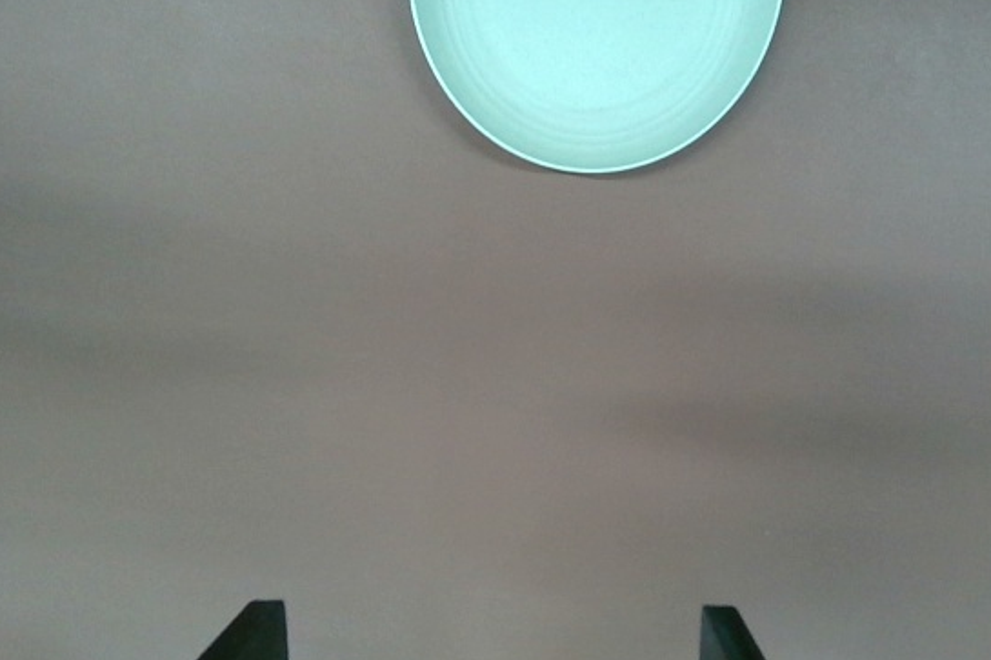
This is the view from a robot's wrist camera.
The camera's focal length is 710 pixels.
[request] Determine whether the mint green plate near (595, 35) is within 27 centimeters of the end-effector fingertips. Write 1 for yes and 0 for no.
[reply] 0
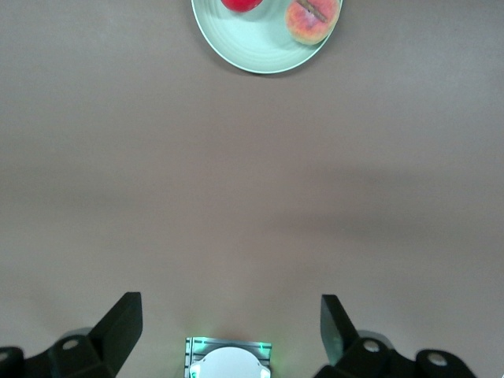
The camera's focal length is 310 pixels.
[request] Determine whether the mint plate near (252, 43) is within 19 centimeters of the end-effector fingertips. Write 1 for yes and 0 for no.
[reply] 0
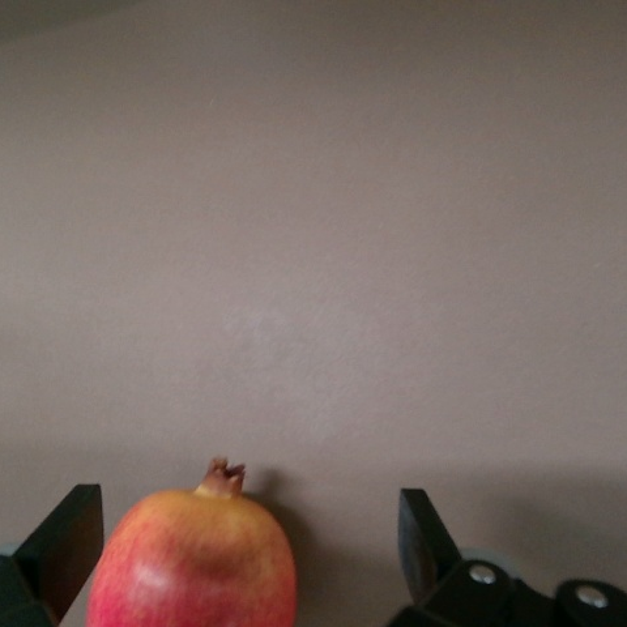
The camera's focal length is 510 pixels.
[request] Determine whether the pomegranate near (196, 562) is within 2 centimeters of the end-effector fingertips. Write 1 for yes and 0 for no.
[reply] 0
